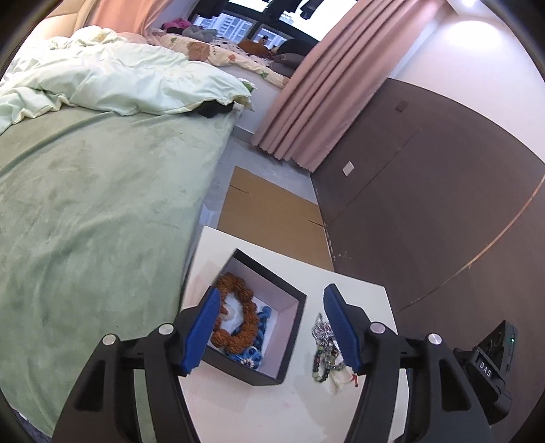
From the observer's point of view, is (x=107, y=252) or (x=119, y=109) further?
(x=119, y=109)

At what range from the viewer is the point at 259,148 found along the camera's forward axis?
172.3 centimetres

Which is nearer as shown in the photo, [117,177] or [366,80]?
[117,177]

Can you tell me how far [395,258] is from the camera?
32.82 inches

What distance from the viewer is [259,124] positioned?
156.5 cm

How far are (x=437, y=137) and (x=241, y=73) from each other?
139.3 centimetres

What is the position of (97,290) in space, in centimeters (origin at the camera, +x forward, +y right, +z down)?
(16.8, -19.6, 6.4)

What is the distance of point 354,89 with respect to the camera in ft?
4.031

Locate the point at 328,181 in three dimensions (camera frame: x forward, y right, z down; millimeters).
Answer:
(1575, 440, -411)

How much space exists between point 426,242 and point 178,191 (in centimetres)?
89.9

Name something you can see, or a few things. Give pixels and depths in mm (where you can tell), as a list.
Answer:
- brown bead bracelet (240, 316)
- green bed (95, 191): 230 mm
- open black box (289, 327): 224 mm
- cream worktop (357, 293): 406 mm

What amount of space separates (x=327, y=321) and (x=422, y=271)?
63.4 cm

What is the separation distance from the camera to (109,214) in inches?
8.91

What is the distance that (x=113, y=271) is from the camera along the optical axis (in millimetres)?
193

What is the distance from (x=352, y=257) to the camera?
43.06 inches

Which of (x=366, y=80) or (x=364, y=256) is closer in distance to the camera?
(x=364, y=256)

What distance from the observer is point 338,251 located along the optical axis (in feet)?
3.969

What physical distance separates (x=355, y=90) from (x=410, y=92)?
1.457 ft
